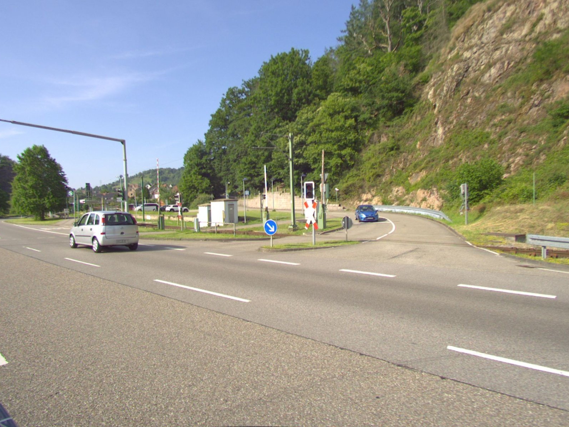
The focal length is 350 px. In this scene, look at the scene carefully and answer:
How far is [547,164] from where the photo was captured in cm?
2838

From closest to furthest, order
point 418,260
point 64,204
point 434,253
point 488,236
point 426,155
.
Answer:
point 418,260, point 434,253, point 488,236, point 426,155, point 64,204

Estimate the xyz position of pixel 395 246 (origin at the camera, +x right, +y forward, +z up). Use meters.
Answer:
(4.52, 14.97, -1.31)

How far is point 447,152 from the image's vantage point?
134 ft

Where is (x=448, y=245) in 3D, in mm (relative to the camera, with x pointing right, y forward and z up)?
(6711, 15183, -1282)

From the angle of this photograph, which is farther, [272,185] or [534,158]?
[272,185]

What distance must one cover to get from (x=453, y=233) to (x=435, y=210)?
11141mm

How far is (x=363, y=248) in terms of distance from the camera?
46.7 feet

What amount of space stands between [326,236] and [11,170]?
83.7m

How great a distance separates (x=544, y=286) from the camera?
24.2ft

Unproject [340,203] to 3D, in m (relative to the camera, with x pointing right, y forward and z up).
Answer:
(8.24, 53.60, 1.47)

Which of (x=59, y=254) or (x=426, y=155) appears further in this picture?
(x=426, y=155)

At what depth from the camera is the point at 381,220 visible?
32971 millimetres

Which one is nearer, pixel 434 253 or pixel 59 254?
pixel 59 254

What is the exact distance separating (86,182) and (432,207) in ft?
174

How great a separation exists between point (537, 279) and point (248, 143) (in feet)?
210

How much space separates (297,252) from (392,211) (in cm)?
3023

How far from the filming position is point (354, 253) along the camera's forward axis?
41.7 ft

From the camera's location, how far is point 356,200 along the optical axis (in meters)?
52.4

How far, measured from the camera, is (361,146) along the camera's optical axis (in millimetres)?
55272

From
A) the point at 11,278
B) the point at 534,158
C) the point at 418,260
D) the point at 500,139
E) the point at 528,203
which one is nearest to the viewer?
the point at 11,278

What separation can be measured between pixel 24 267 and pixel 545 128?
121 ft

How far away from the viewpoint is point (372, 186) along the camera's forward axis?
167 ft
